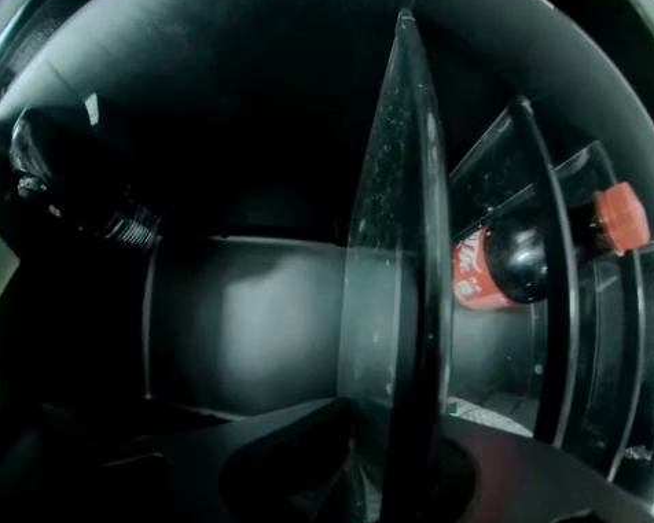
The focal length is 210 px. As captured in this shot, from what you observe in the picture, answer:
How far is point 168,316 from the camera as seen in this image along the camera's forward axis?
11.72 inches

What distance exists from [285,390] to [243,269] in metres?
0.20

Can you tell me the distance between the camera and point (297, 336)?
294 mm

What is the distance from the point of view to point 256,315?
30.2cm

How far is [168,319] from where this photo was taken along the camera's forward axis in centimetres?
29.7

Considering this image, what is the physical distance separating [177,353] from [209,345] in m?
0.06

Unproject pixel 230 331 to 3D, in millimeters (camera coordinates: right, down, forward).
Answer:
(-149, 102, 295)

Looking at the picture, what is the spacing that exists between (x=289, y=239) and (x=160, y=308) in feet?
0.81

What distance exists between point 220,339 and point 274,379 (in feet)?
0.34

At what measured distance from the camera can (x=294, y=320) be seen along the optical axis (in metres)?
0.30

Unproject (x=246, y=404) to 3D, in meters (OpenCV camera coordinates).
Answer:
(-0.128, 0.209, 0.263)

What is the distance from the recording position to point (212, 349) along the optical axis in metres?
0.29

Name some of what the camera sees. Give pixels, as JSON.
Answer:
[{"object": "glass shelf", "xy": [393, 256]}]

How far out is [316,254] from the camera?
329 millimetres

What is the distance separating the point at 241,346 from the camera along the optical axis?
289 millimetres
